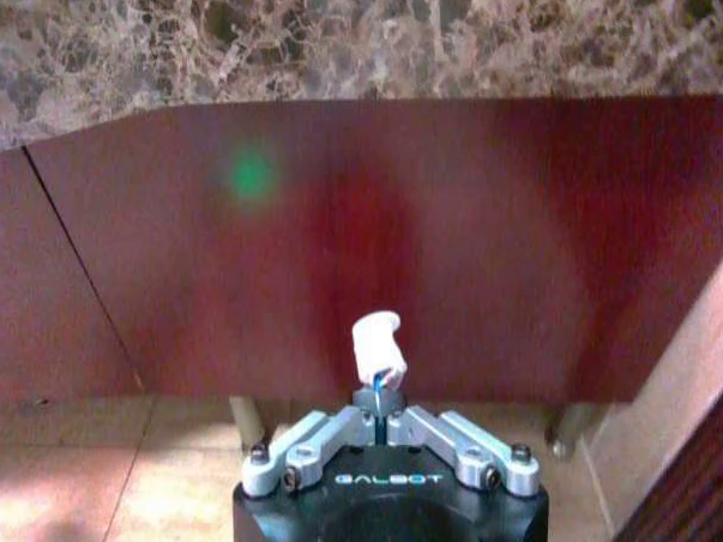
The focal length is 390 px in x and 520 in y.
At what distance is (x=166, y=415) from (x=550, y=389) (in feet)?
2.416

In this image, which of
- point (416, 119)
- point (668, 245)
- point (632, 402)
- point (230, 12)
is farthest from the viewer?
point (632, 402)

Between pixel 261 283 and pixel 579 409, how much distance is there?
573mm

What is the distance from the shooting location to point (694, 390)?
1.597 feet

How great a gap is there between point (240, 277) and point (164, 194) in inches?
4.32

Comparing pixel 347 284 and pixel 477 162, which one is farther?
pixel 347 284

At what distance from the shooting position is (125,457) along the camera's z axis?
758 mm

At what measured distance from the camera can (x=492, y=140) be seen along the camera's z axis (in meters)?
0.380

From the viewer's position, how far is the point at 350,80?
0.312 metres

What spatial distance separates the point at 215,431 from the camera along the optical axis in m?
0.789

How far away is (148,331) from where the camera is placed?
520 mm

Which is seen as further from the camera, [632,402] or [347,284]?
[632,402]

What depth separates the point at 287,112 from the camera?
365 mm

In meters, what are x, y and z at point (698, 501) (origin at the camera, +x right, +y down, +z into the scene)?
(0.417, 0.215, 0.485)

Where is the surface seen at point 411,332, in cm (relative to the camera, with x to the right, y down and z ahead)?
(6.6, 6.2, 51.9)

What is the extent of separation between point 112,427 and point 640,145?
953mm

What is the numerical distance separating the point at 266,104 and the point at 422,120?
14.6 centimetres

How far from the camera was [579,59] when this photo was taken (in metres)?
0.302

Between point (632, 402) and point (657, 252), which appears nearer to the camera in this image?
point (657, 252)

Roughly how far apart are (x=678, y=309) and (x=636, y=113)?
9.48 inches

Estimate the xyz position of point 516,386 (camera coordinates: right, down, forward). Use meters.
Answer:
(0.227, 0.128, 0.575)

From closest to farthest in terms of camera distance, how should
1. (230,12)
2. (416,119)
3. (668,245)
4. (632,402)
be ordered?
(230,12)
(416,119)
(668,245)
(632,402)

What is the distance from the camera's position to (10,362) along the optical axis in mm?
551
